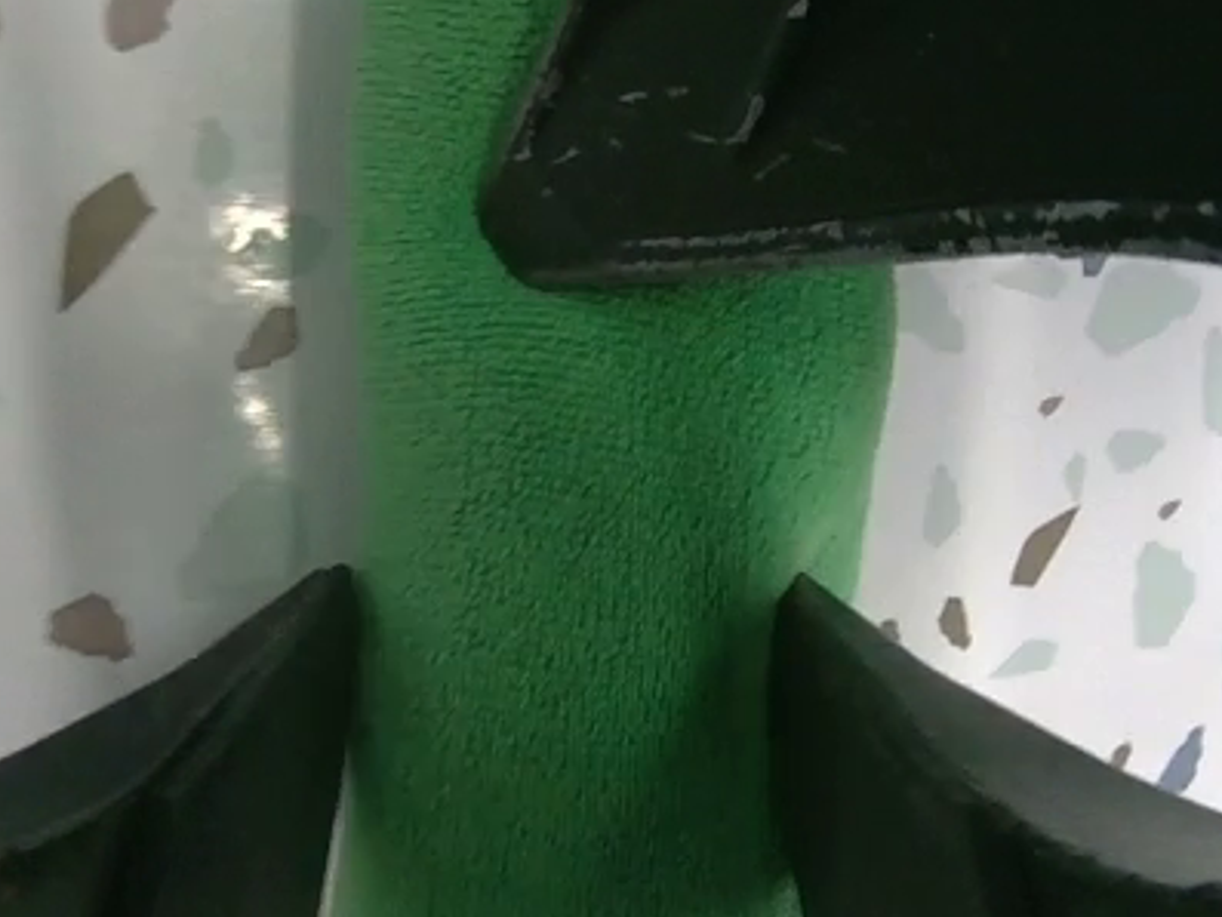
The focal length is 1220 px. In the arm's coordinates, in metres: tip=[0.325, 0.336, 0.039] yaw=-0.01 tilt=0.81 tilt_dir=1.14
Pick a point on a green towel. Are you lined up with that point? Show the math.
Green towel: at (607, 475)
Where the gripper would land if lowered vertically: (554, 601)
Gap right in the picture ≈ -0.003 m
Gap up in the picture ≈ 0.019 m
Picture right, in the arm's axes = (cos(yaw), sin(yaw)) = (cos(-0.01), sin(-0.01)) = (1.000, -0.010)
Picture up, in the arm's axes = (-sin(yaw), cos(yaw)) = (0.010, 1.000)
Move = gap right * picture right + gap up * picture up = -0.003 * (1.000, -0.010) + 0.019 * (0.010, 1.000) = (-0.003, 0.019) m
Target = tip + move = (0.325, 0.336) + (-0.003, 0.019) = (0.322, 0.355) m
Length of the move = sqrt((-0.003)^2 + 0.019^2) = 0.019 m
Lined up (within 0.02 m)? 0.019 < 0.02, so yes
